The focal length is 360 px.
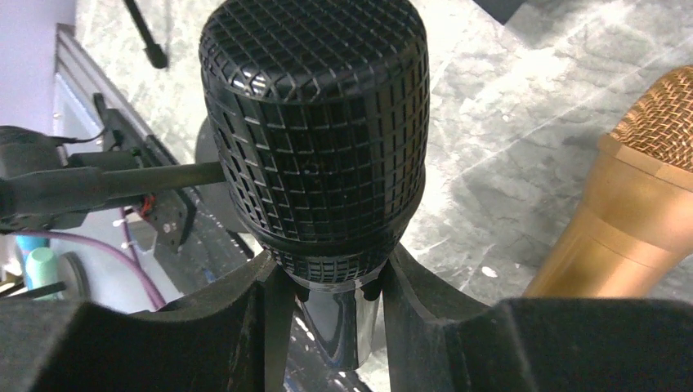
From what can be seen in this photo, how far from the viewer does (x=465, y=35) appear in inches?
7.12

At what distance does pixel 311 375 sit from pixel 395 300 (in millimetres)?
237

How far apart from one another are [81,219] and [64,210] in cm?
17.4

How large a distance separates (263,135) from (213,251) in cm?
31.9

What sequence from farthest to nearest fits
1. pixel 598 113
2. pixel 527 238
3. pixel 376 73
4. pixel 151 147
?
1. pixel 151 147
2. pixel 527 238
3. pixel 598 113
4. pixel 376 73

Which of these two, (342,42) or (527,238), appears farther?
(527,238)

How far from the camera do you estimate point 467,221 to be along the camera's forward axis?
195 mm

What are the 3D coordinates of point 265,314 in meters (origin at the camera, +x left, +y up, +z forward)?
(0.021, -0.029, 0.085)

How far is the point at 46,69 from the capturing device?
1.734 feet

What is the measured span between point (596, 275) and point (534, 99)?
0.273 feet

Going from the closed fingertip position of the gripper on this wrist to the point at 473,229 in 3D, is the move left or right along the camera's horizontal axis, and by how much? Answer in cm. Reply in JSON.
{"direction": "right", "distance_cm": 7.2}

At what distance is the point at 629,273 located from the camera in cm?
12.6

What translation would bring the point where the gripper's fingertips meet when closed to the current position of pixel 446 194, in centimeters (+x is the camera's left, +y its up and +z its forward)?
(-5.9, 1.8, 5.1)

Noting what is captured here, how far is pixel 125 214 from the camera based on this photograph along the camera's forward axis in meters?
0.455

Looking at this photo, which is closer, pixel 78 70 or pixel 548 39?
pixel 548 39

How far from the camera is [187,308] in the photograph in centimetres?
6.8

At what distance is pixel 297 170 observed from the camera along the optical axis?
6.5cm

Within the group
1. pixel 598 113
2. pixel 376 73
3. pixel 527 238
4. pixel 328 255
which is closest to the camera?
pixel 376 73

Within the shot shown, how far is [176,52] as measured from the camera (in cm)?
34.0

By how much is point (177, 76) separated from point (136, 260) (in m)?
0.255

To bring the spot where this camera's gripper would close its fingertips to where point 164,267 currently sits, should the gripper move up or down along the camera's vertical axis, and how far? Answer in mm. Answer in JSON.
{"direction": "down", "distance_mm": 68}

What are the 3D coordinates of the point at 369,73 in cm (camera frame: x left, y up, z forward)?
(-0.3, 2.0, 5.8)

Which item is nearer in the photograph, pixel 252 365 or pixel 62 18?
pixel 252 365

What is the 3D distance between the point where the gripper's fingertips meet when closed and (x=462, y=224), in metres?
0.082

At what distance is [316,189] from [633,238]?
11.8 centimetres

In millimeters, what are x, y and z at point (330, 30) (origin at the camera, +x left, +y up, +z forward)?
(4, 29, 63)

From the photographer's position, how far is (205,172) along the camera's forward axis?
0.896 ft
